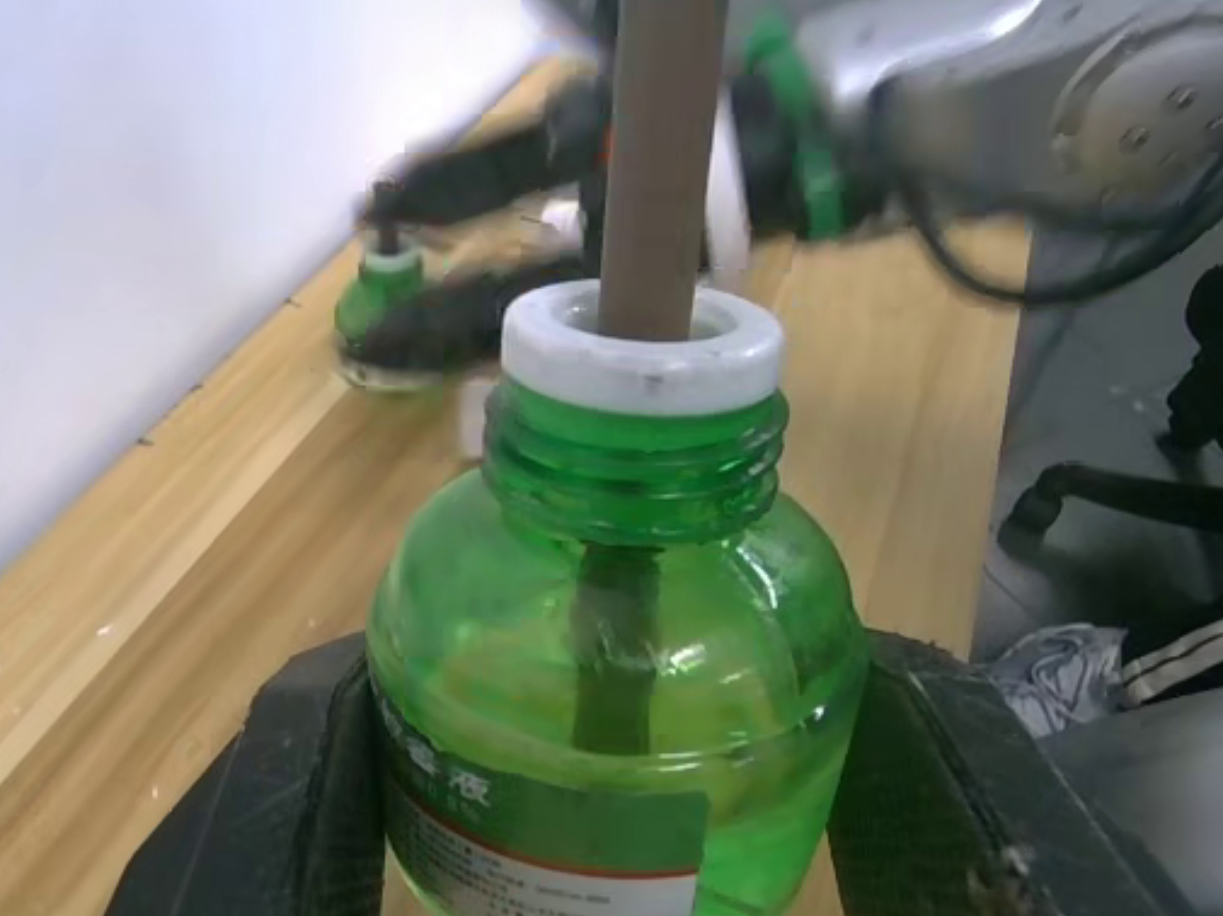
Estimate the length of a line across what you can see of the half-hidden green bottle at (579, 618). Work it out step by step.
True size ≈ 4.0 cm
Edge pixels: (389, 574), (860, 685)
Size in pixels = sqrt((860 - 389)^2 + (685 - 574)^2) = 484 px
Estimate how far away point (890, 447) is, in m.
0.356
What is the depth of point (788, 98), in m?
0.243
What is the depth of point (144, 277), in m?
0.329
